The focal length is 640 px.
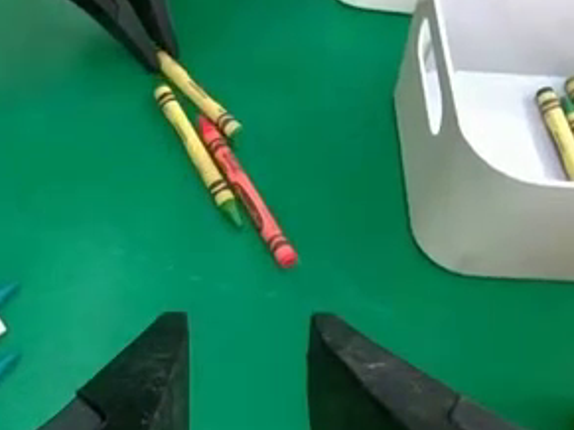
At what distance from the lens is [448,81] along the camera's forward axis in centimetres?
25.0

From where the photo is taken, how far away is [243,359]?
0.262 meters

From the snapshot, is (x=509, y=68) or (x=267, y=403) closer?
(x=267, y=403)

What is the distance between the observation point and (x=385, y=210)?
1.026 feet

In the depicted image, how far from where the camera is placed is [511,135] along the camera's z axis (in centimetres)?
34.4

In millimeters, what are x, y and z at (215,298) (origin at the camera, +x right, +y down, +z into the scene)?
(-31, 36, 275)

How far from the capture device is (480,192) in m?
0.244

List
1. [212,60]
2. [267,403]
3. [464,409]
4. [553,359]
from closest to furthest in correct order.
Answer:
1. [464,409]
2. [267,403]
3. [553,359]
4. [212,60]

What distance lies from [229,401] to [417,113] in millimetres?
151

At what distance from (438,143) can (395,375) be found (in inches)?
7.54

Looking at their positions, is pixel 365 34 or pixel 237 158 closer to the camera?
pixel 237 158

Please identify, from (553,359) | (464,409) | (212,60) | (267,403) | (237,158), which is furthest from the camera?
(212,60)

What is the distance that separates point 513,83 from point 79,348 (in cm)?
26.4

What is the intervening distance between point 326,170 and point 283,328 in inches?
3.44

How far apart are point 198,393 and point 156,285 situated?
0.052m

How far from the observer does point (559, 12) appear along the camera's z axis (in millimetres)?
335

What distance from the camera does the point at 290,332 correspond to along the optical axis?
0.893 feet

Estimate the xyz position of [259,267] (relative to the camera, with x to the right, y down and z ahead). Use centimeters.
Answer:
(-1.3, 2.3, 28.7)

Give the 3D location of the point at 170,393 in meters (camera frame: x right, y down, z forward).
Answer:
(-0.014, 0.022, 0.077)

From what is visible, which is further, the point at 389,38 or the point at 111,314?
the point at 389,38

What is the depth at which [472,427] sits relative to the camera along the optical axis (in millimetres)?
70

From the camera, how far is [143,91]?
0.335 metres

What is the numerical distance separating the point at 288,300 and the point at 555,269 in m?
0.113
